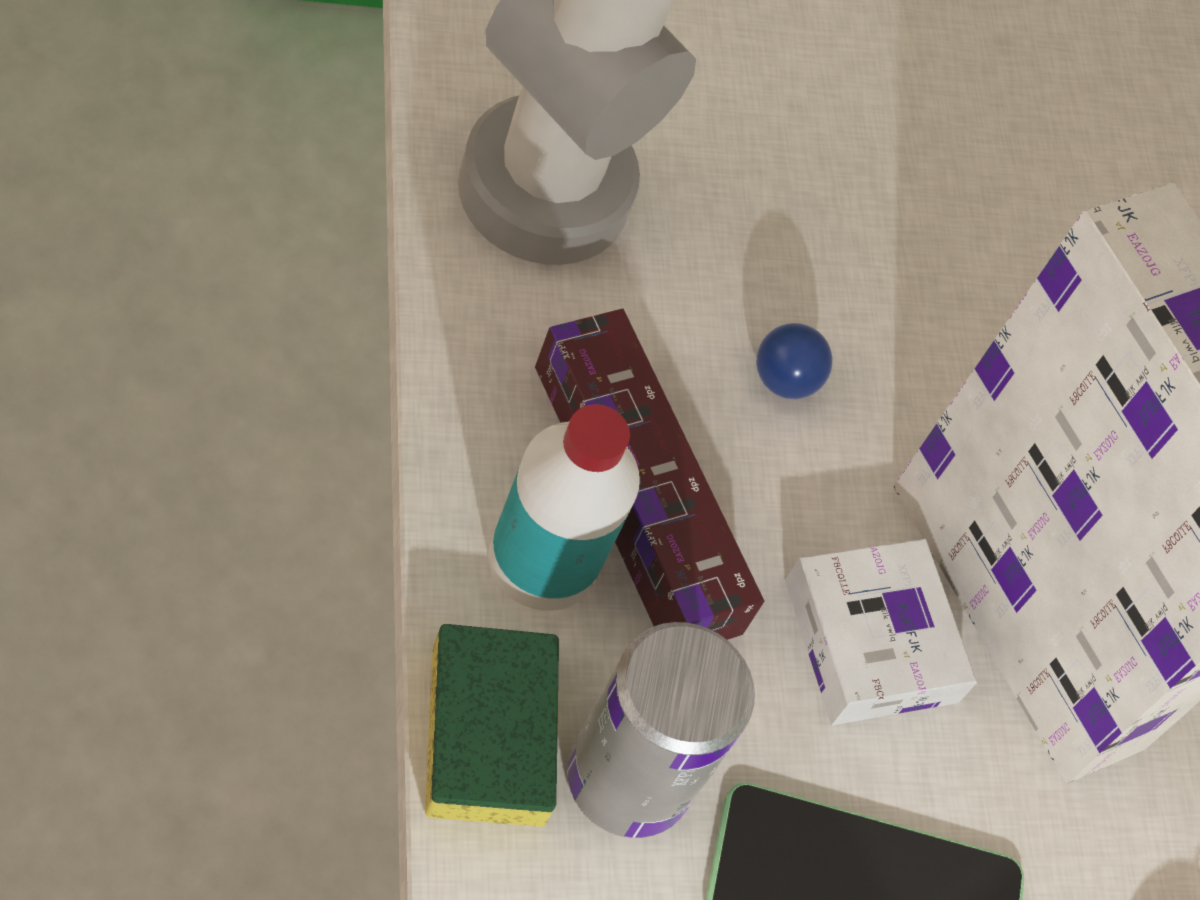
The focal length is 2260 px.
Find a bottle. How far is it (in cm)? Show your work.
Location: (565, 510)
Edges: (513, 481), (619, 531)
Size in the image = sqrt((619 - 513)^2 + (531 - 481)^2) = 117 px
True size: about 5.8 cm
Distance = focal length * true size / size in the image = 2260 * 5.8 / 117 = 112.0 cm
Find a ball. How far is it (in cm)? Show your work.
Location: (794, 361)
Edges: (756, 361), (832, 361)
Size in the image = 832 - 756 = 76 px
True size: about 4.2 cm
Distance = focal length * true size / size in the image = 2260 * 4.2 / 76 = 124.9 cm
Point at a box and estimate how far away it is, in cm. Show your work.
Location: (879, 631)
Edges: (854, 550), (906, 711)
Size in the image = sqrt((906 - 854)^2 + (711 - 550)^2) = 169 px
True size: about 8.9 cm
Distance = focal length * true size / size in the image = 2260 * 8.9 / 169 = 119.0 cm
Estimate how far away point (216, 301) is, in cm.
212.3
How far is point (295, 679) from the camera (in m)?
1.956
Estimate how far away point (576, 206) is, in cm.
126.8
